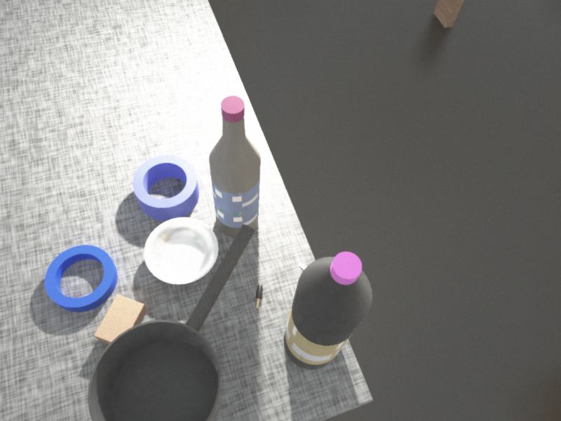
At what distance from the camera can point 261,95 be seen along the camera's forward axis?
2.183m

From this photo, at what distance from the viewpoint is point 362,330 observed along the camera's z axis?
1.661 meters

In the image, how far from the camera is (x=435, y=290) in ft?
5.749

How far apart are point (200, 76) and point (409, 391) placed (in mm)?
1223

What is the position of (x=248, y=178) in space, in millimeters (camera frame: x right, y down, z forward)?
(-46, -46, 668)

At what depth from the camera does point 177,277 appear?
77.1 cm

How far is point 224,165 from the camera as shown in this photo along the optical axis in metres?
0.649

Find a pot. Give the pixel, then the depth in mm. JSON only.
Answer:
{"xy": [165, 363], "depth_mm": 707}

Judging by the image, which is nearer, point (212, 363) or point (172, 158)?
point (212, 363)

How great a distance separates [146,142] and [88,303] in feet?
1.106

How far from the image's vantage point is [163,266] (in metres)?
0.781

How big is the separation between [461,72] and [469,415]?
161.4cm

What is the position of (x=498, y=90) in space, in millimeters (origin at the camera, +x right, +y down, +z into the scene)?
(1074, -590, 2292)

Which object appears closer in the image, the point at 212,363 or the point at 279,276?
the point at 212,363

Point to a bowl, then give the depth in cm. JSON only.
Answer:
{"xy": [181, 250], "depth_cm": 80.0}

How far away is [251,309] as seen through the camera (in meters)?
0.761

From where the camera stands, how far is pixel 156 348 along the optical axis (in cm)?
71.7

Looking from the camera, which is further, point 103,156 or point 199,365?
point 103,156

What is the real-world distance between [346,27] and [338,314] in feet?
7.378
